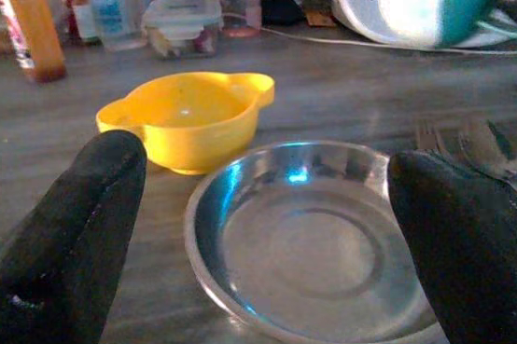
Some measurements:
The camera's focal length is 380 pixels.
> Would a 11 inches slot accommodate the yellow bowl widthwise?
[A] No
[B] Yes
B
> Estimate the distance between the camera and the yellow bowl.
[A] 9.9 inches
[B] 4.6 inches
A
